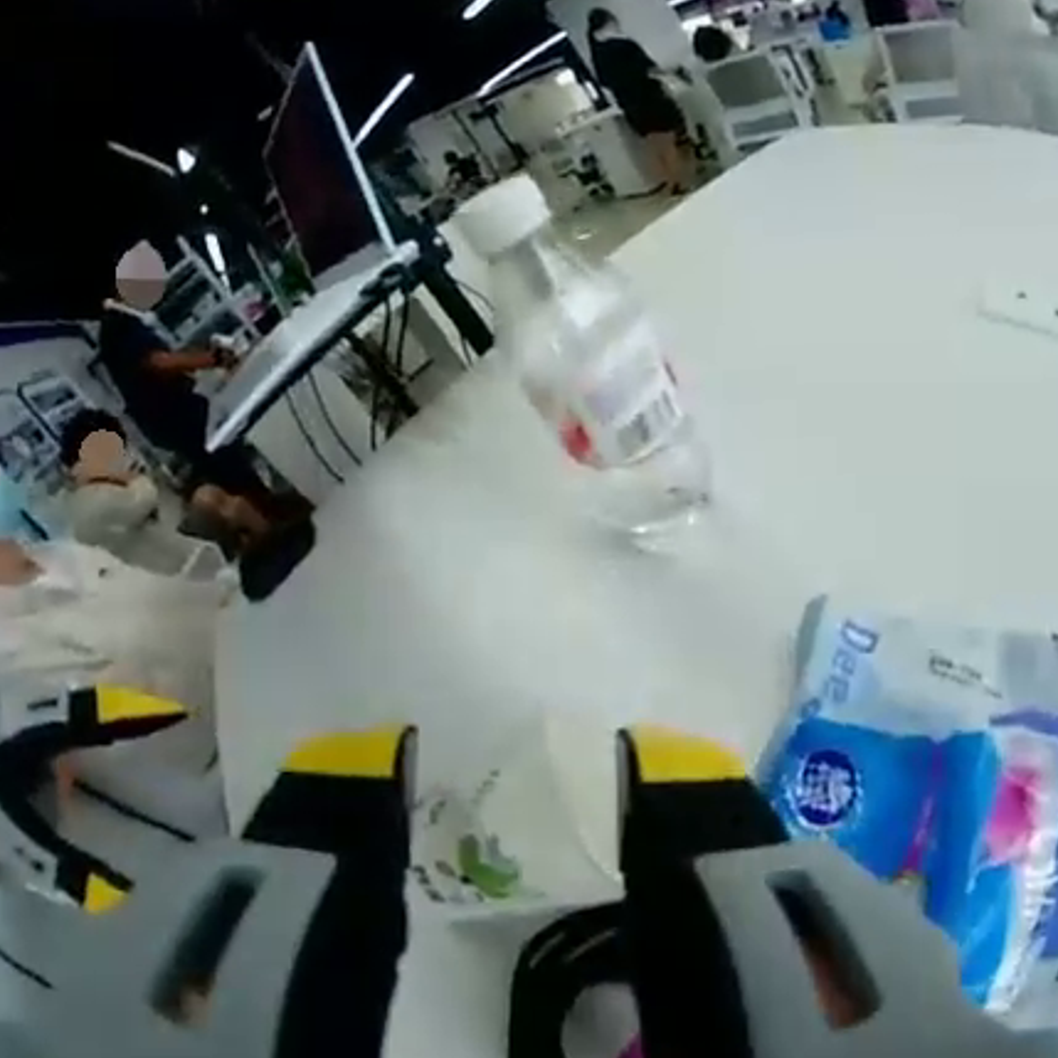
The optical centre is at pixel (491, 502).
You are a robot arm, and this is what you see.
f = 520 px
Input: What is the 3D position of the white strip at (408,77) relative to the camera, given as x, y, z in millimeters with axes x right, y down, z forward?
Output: (-1026, -4256, 3774)
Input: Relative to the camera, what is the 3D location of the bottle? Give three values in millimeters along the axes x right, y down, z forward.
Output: (23, -59, 173)
